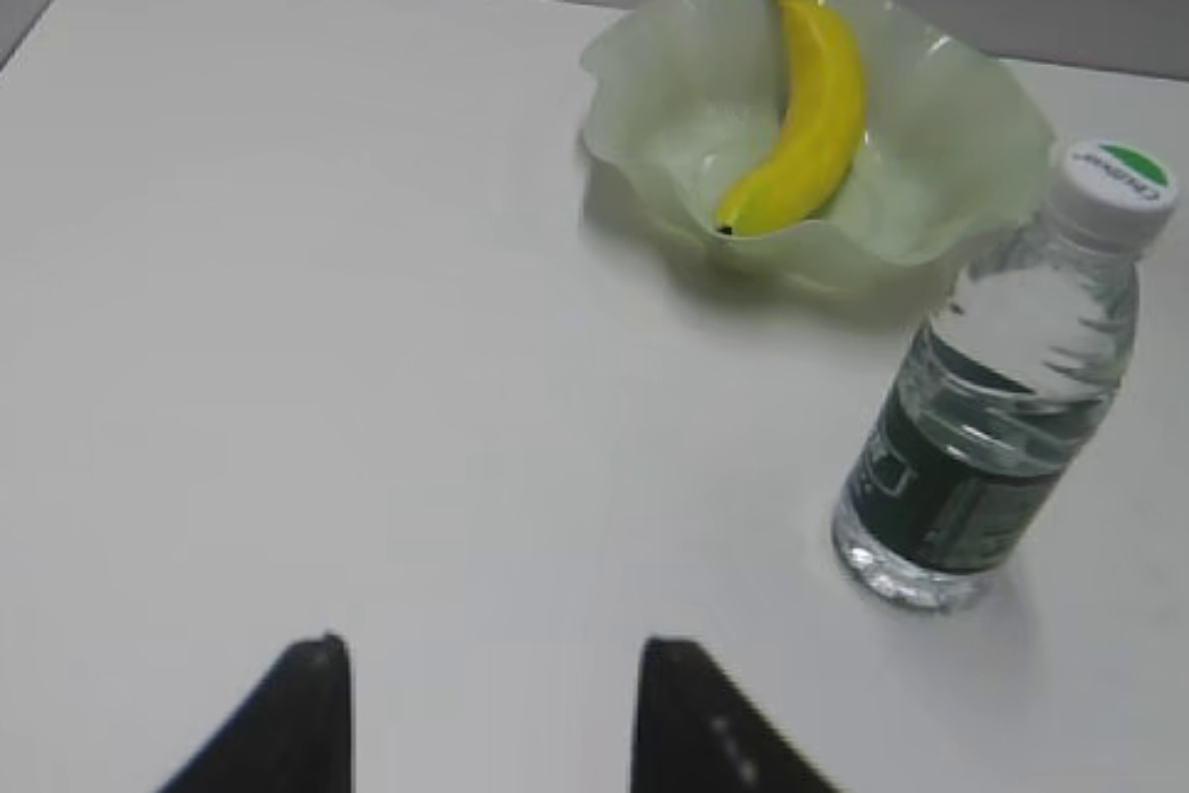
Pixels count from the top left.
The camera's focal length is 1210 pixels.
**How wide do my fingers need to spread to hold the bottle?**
2.3 inches

